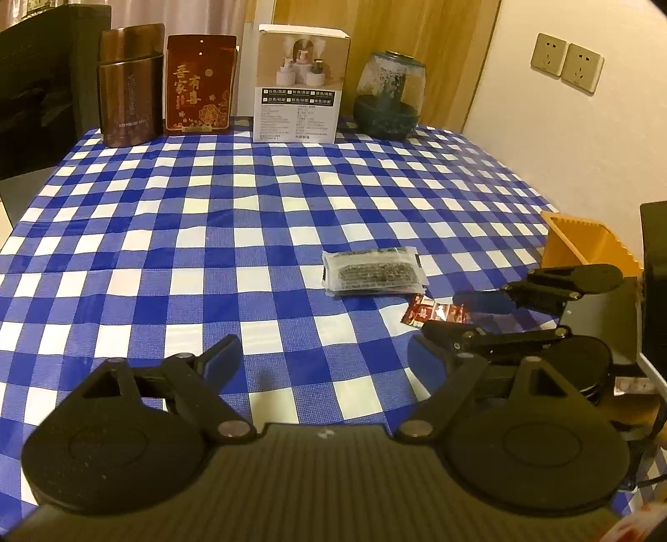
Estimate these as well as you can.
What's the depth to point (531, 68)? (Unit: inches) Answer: approx. 18.0 in
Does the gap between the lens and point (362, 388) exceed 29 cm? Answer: no
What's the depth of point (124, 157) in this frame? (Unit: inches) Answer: approx. 14.4 in
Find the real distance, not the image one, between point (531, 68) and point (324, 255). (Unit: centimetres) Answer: approx. 63.3 cm
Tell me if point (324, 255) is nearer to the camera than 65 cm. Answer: yes
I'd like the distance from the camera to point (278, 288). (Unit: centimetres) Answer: approx. 24.8 cm
